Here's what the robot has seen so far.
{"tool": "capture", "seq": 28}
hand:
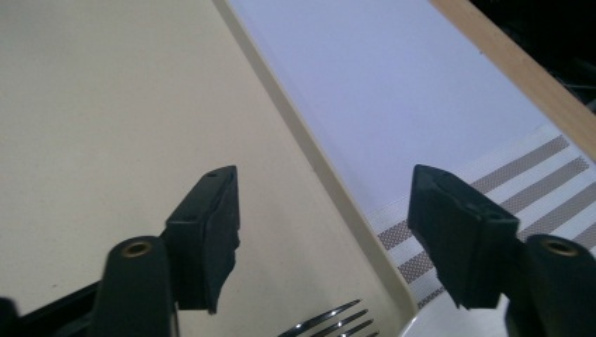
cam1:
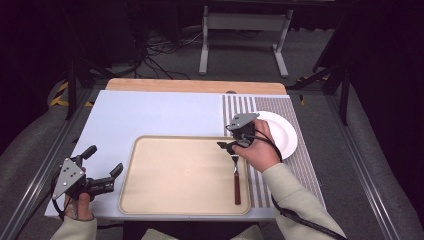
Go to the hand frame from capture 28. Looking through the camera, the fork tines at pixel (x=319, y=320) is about sixteen centimetres away.
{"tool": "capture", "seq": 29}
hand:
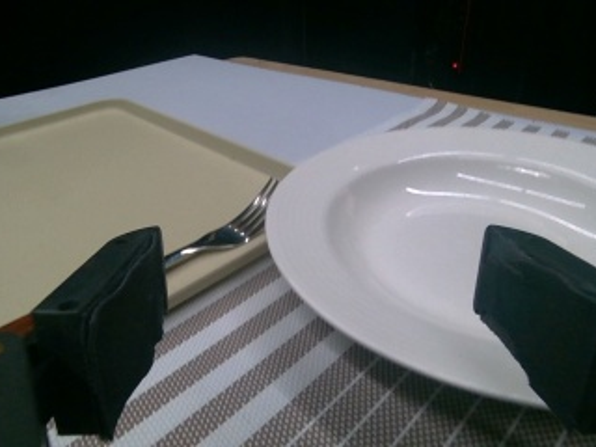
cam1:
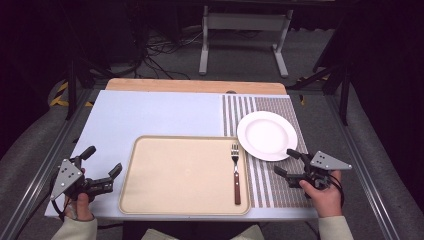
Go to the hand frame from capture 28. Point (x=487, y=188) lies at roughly twenty-three centimetres from the camera.
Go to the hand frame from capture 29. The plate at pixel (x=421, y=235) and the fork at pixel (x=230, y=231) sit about eleven centimetres from each other.
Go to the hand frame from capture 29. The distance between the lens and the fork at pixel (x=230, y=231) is twenty-five centimetres.
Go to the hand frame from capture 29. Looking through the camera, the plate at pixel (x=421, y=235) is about twenty-three centimetres away.
